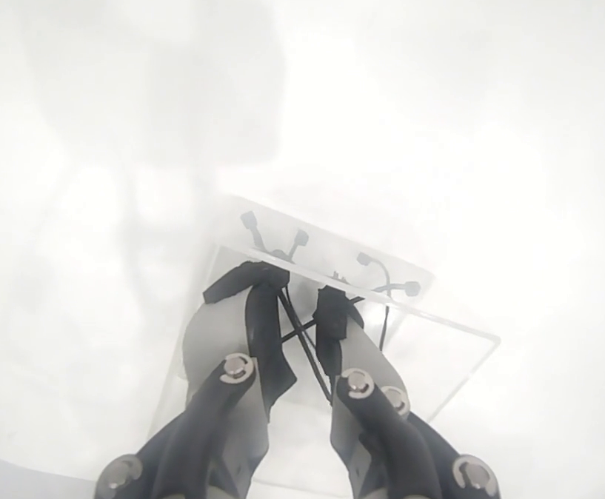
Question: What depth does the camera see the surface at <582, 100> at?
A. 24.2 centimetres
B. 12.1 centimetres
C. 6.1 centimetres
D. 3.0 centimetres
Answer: B.

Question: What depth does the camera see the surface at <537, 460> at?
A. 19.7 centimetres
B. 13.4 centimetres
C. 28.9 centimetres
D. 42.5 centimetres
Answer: A.

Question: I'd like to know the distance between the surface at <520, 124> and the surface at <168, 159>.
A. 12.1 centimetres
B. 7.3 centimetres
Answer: A.

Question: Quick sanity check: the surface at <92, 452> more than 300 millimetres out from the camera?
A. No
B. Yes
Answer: A.

